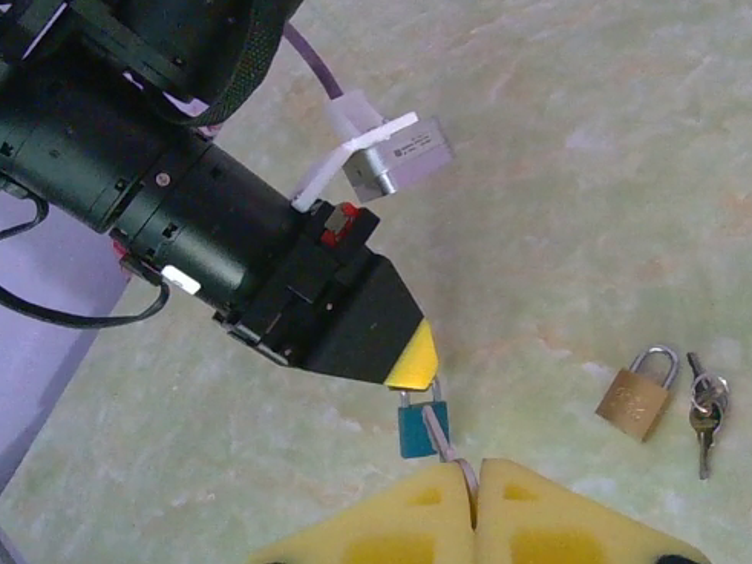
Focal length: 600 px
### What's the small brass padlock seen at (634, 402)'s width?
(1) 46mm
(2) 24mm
2

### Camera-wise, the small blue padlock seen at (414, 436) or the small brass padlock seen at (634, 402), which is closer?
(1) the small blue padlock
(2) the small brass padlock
2

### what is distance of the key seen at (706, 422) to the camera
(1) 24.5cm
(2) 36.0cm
1

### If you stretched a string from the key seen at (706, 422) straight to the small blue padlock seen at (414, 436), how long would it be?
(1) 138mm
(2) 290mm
1

